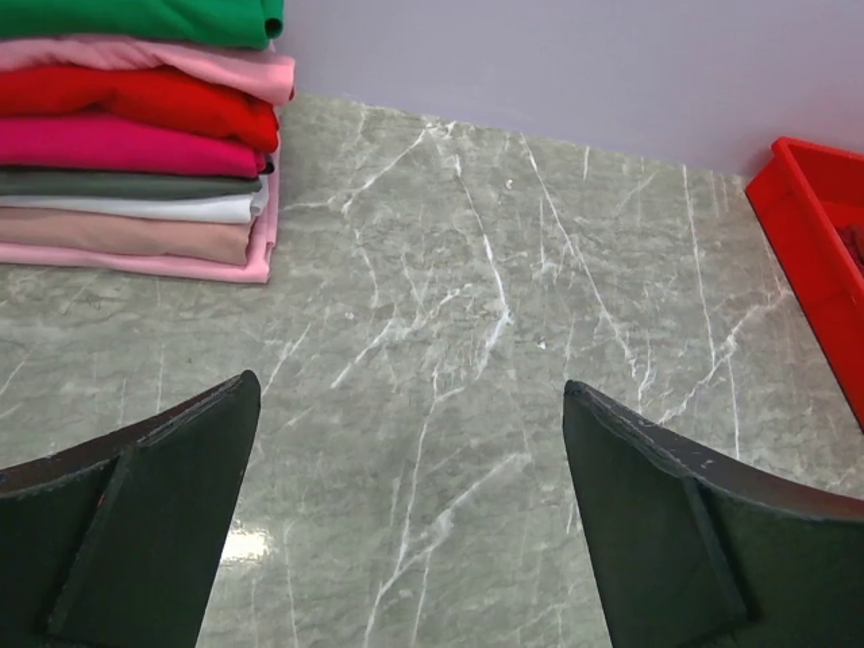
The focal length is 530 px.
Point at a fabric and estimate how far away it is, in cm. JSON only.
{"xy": [88, 141], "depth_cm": 33.3}
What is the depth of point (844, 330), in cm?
57.0
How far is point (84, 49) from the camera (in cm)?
31.9
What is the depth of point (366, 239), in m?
0.488
